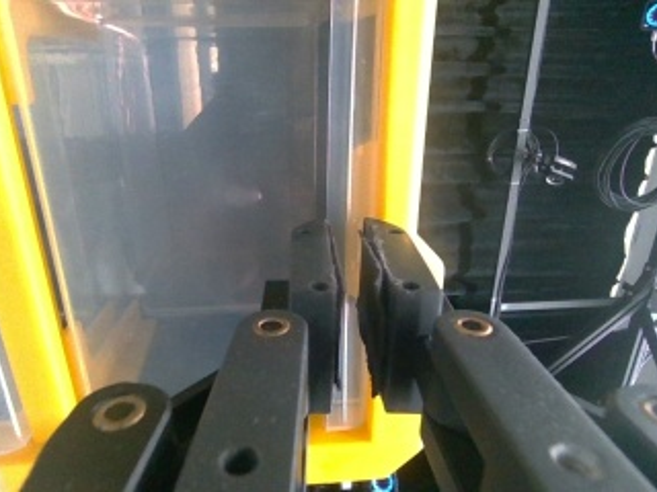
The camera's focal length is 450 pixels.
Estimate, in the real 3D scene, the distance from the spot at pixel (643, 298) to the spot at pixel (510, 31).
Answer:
~1.27 m
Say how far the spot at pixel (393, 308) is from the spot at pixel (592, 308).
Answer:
~2.59 m
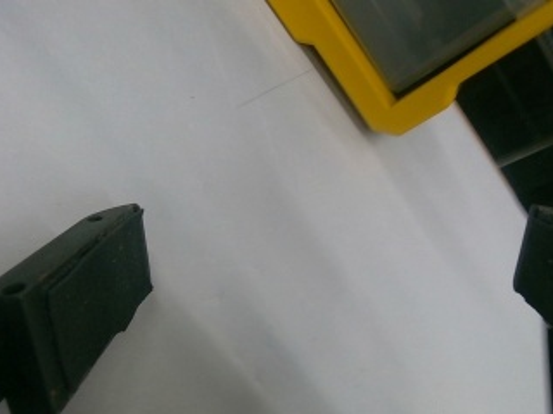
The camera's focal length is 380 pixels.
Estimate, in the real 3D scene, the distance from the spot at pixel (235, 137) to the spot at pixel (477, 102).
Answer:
~1.67 m
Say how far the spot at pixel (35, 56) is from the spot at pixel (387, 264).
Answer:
~0.17 m
